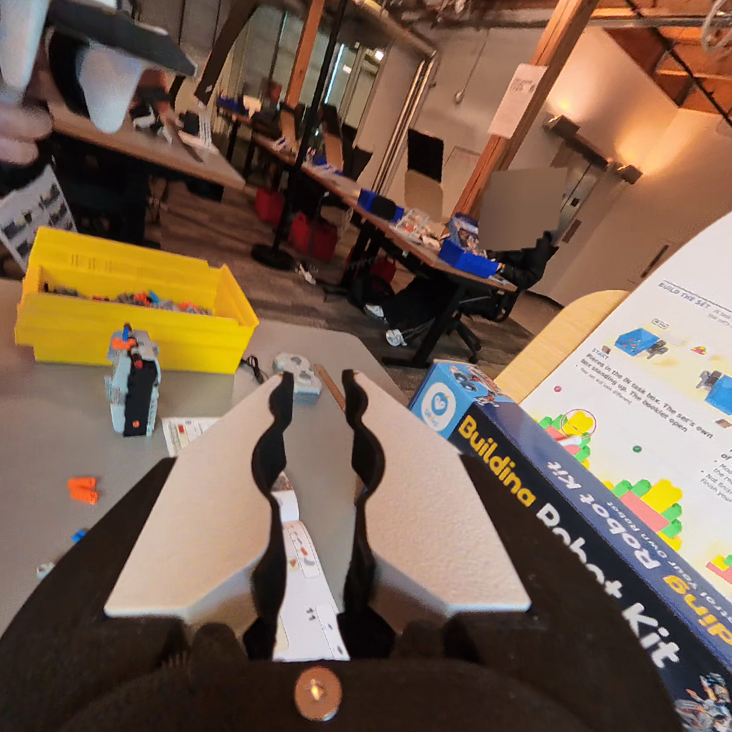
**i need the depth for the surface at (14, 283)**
60 centimetres

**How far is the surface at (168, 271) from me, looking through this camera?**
69 centimetres

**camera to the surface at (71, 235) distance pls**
59 centimetres

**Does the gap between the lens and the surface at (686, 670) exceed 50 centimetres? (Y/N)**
N

